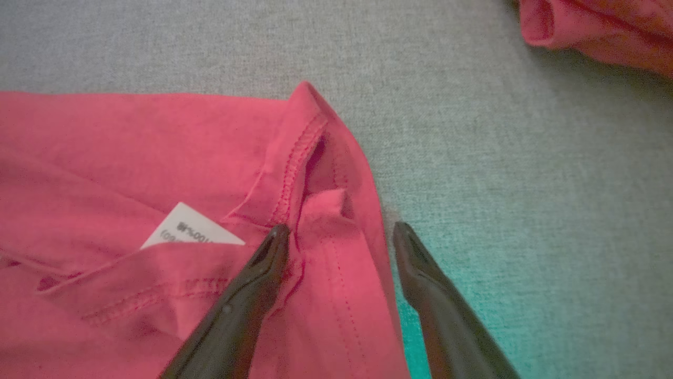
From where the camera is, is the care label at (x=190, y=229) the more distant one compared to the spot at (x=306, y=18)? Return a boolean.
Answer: false
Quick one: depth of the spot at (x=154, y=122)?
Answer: roughly 11.2 centimeters
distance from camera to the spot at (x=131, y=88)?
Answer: roughly 12.1 centimeters
